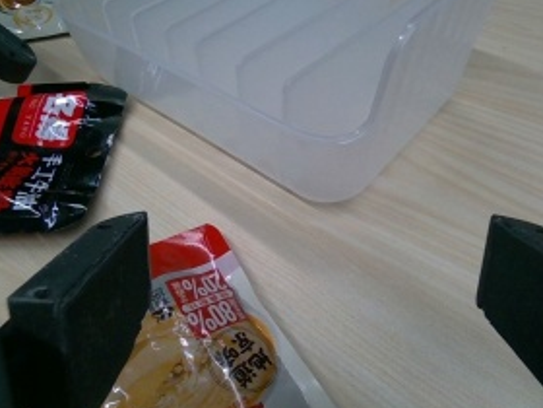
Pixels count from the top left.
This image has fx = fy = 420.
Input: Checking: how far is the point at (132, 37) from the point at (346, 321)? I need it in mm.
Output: 177 millimetres
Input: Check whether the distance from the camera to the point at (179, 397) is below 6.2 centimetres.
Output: no
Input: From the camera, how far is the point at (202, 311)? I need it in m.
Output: 0.160 metres
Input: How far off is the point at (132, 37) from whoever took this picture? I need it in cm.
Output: 22.1 centimetres
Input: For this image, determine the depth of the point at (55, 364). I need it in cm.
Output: 6.4 centimetres
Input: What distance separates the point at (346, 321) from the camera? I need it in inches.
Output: 6.7 inches
